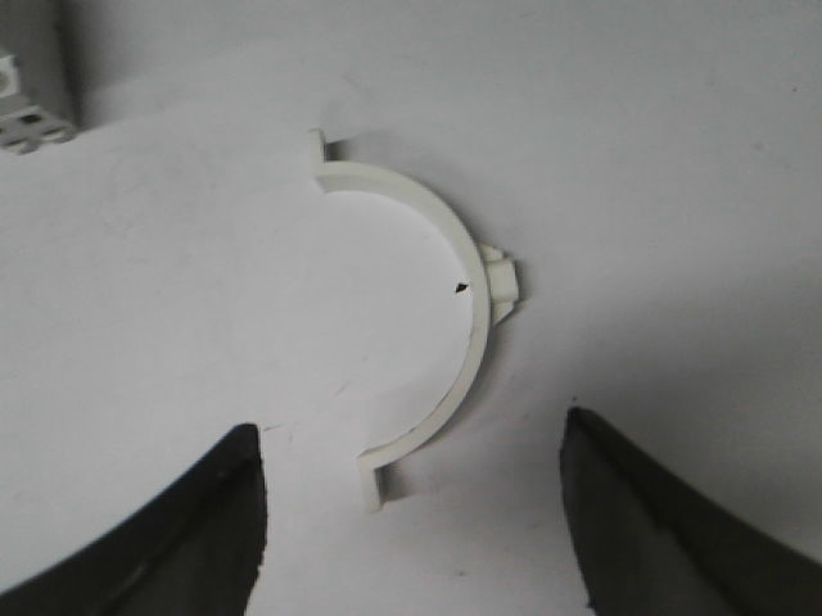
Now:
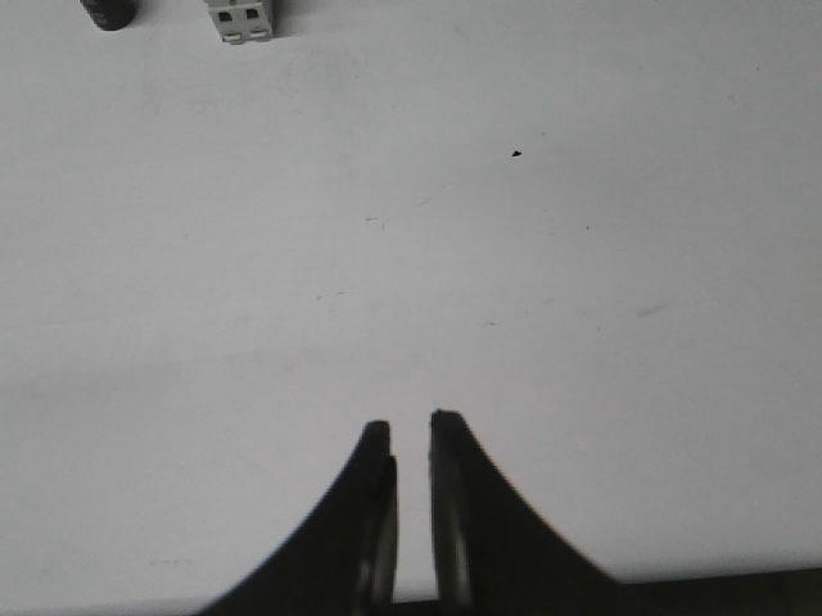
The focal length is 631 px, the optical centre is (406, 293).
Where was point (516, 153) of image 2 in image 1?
[462, 286]
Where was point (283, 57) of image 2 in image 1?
[99, 164]
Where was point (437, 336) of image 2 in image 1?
[388, 597]
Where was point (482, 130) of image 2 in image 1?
[405, 255]
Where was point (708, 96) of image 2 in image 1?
[719, 156]
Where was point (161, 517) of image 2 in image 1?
out of view
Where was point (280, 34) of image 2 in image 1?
[88, 124]
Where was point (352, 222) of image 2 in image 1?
hidden
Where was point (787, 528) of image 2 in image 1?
out of view
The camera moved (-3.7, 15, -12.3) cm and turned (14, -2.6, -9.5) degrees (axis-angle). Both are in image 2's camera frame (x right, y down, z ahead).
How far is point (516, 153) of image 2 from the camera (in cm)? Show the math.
In image 1: (462, 286)
Lens distortion: small
With the camera's turn undone = (462, 286) rotated by (-14, 2.6, 9.5) degrees = (480, 455)
Shift in y = 455 − 153 = 302 px
Pixels from centre = 455 − 293 = 162 px
Depth = (focal length × move down − pixels from centre × move ahead) ÷ shift = (631 × 15 − 162 × (-12.3)) ÷ 302 = (9465 − (-1992.6)) ÷ 302 = 11457.6 ÷ 302 = 37.9 cm
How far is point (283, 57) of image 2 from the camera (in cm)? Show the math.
In image 1: (99, 164)
Lens distortion: small
With the camera's turn undone = (99, 164) rotated by (-14, 2.6, 9.5) degrees = (153, 276)
Shift in y = 276 − 57 = 219 px
Pixels from centre = 276 − 293 = -17 px
Depth = (focal length × move down − pixels from centre × move ahead) ÷ shift = (631 × 15 − (-17) × (-12.3)) ÷ 219 = (9465 − 209.1) ÷ 219 = 9255.9 ÷ 219 = 42.3 cm
